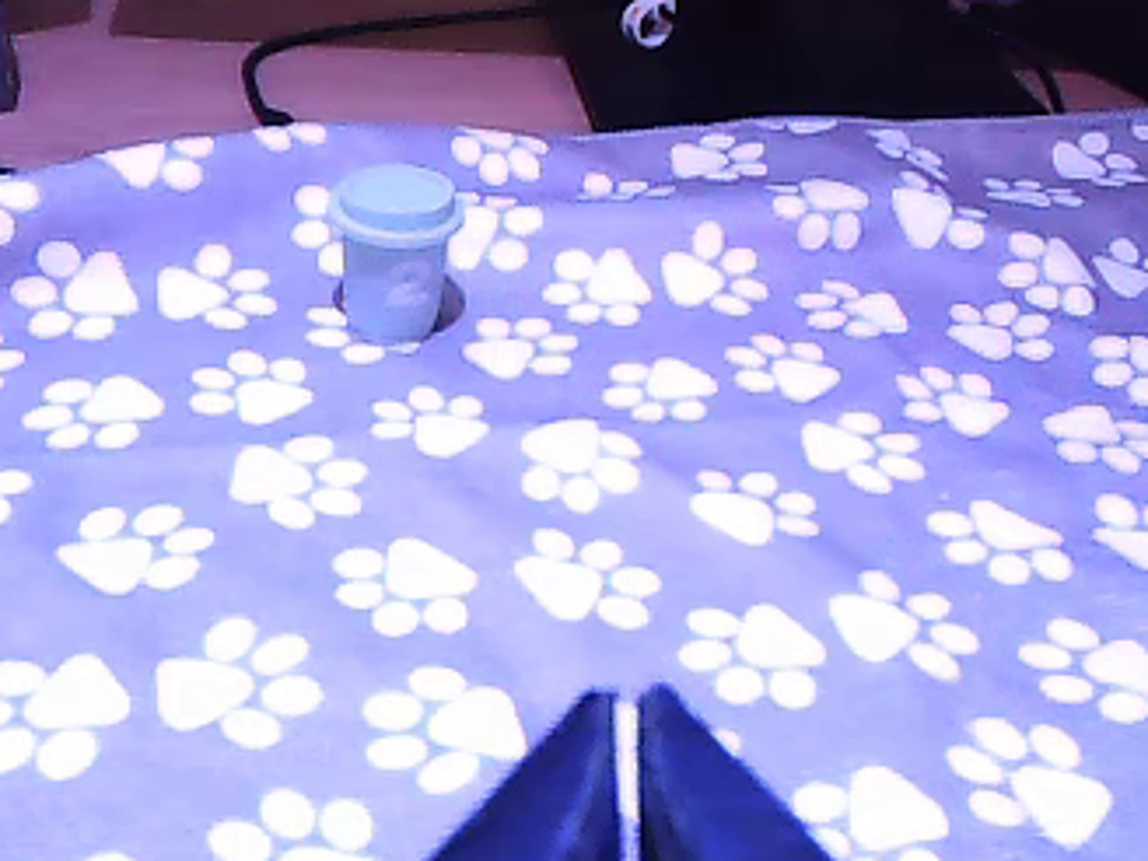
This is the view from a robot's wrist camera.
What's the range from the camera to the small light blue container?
Approximately 38.7 centimetres.

